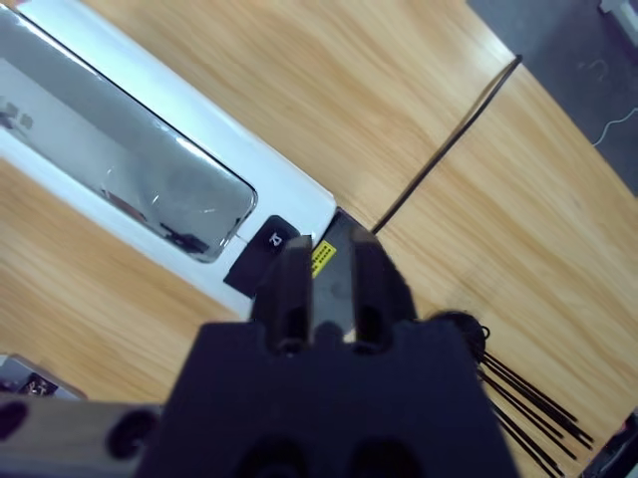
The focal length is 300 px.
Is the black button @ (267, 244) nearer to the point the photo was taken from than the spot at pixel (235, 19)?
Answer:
yep
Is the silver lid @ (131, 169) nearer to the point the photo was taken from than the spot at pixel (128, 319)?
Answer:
yep
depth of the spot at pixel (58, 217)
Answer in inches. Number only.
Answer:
13.4
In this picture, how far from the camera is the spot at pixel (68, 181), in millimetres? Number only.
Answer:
149
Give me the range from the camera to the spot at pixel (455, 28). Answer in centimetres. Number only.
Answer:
36.7
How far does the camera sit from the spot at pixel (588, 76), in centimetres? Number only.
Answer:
115.9
